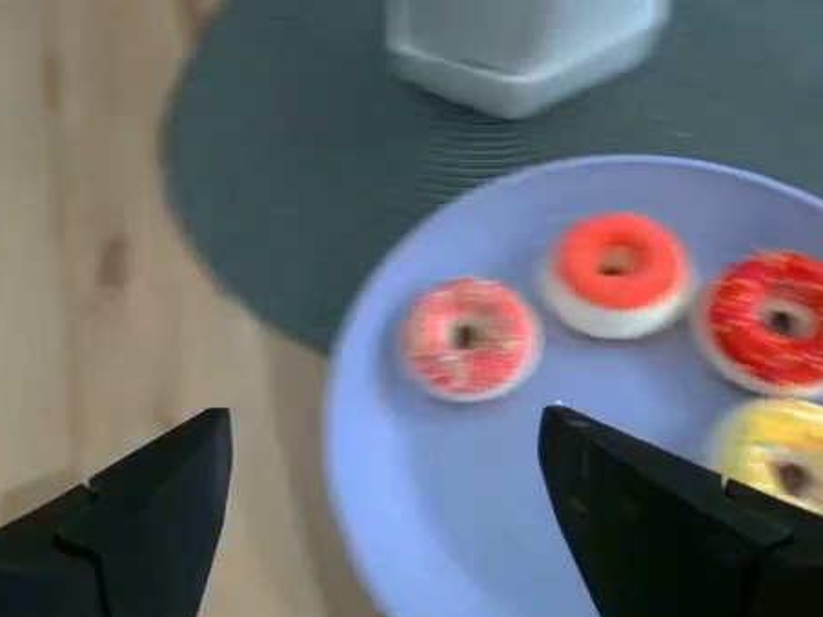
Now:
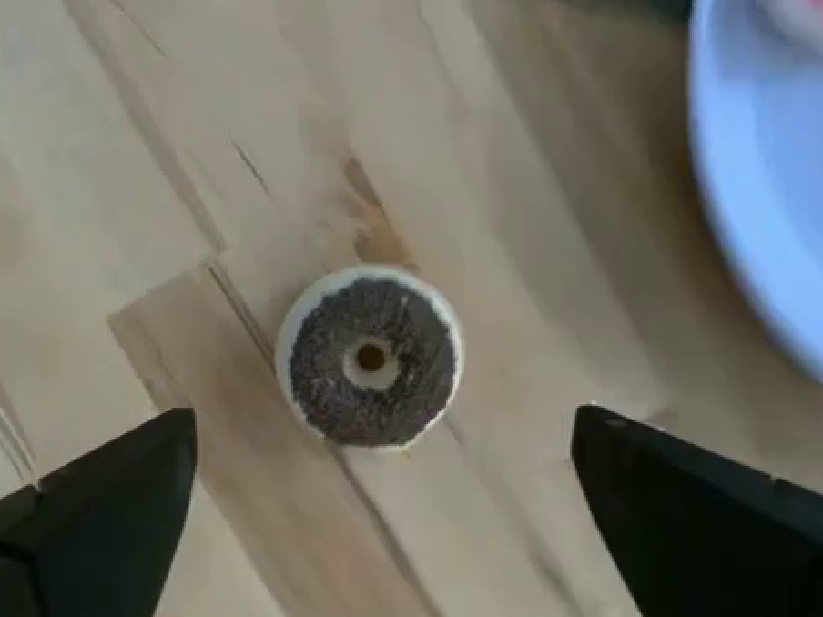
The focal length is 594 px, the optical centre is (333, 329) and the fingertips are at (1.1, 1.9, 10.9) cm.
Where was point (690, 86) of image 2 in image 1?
[326, 403]
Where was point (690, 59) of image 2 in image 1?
[332, 385]
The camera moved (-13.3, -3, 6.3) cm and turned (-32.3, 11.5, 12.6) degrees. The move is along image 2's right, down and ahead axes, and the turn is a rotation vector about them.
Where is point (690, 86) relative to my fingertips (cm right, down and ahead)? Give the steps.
Same point in image 1: (326, 403)
Lens distortion: small
Without the rotation = (326, 403) rotated by (32.3, -11.5, -12.6) degrees = (174, 64)
Disparity in x = 174 - 690 = -516 px
Pixels from centre = 174 - 333 = -159 px
Depth = (focal length × move right - pixels from centre × move ahead) / disparity = (594 × (-13.3) - (-159) × 6.3) / (-516) = (-7900.2 - (-1001.7)) / (-516) = -6898.5 / (-516) = 13.4 cm
Right of the camera ≈ 8.2 cm
Down from the camera ≈ -5.6 cm
Offset = (right, down, depth) - fingertips = (8.2, -5.6, 13.4) - (1.1, 1.9, 10.9) = (7.1, -7.5, 2.5) cm
Between the fingers? no
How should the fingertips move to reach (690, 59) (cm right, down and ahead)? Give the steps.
Same point in image 1: (332, 385)
Lens distortion: small
Without the rotation = (332, 385) rotated by (32.3, -11.5, -12.6) degrees = (174, 40)
Disparity in x = 174 - 690 = -516 px
Pixels from centre = 174 - 333 = -159 px
Depth = (focal length × move right - pixels from centre × move ahead) / disparity = (594 × (-13.3) - (-159) × 6.3) / (-516) = (-7900.2 - (-1001.7)) / (-516) = -6898.5 / (-516) = 13.4 cm
Right of the camera ≈ 8.2 cm
Down from the camera ≈ -6.2 cm
Offset = (right, down, depth) - fingertips = (8.2, -6.2, 13.4) - (1.1, 1.9, 10.9) = (7.1, -8.1, 2.5) cm
Between the fingers? no
